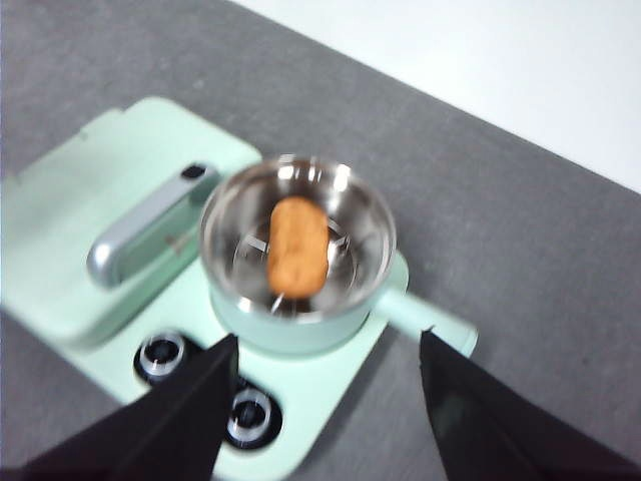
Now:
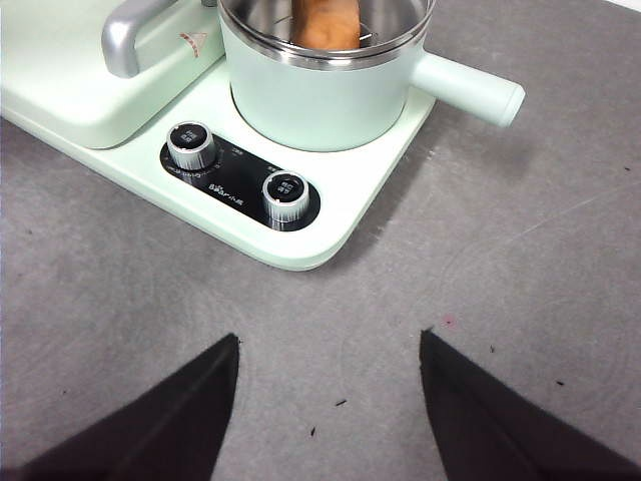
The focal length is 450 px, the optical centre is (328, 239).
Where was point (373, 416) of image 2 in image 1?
out of view
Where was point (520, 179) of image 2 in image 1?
hidden
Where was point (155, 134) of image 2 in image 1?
[131, 337]
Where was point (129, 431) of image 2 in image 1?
on the gripper
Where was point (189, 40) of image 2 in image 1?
[173, 246]
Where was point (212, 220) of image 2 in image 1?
hidden
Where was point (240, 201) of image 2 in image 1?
hidden
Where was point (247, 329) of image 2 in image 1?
out of view
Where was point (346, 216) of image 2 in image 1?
[305, 439]
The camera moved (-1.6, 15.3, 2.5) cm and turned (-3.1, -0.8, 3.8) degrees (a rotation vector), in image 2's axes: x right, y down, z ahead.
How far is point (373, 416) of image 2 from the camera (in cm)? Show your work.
Match in image 1: out of view, so can't triangulate
Estimated depth ≈ 31.7 cm
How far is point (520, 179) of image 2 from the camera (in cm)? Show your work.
Match in image 1: hidden, so can't triangulate
Estimated depth ≈ 43.8 cm
